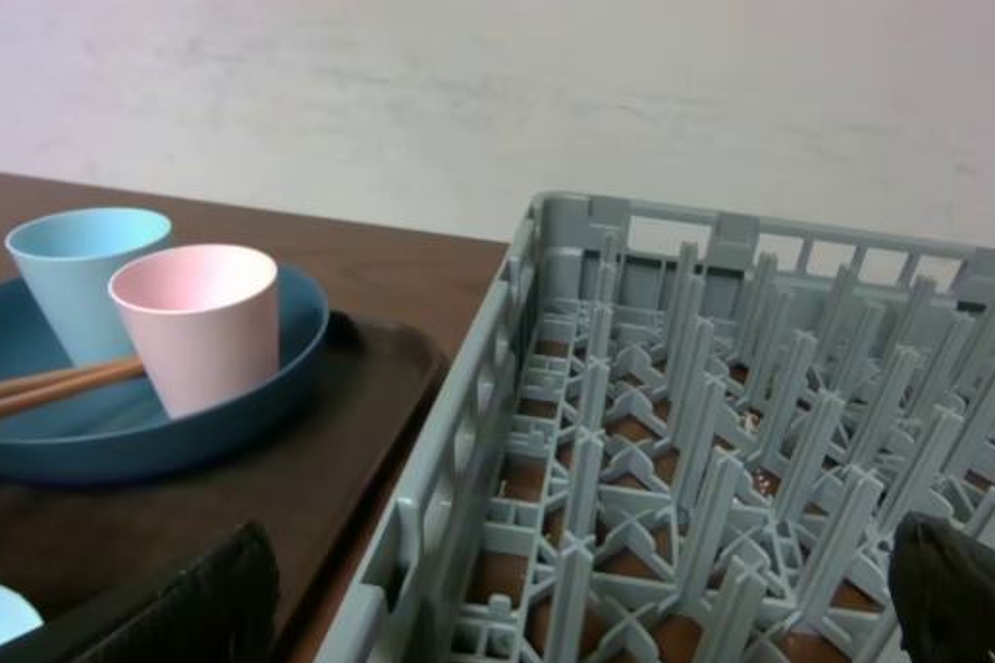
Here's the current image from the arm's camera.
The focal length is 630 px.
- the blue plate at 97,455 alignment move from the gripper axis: Left 21.1 centimetres, down 8.8 centimetres.
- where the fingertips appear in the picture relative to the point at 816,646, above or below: Above.
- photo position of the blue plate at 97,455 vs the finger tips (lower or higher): Higher.
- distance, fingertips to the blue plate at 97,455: 27.7 centimetres.
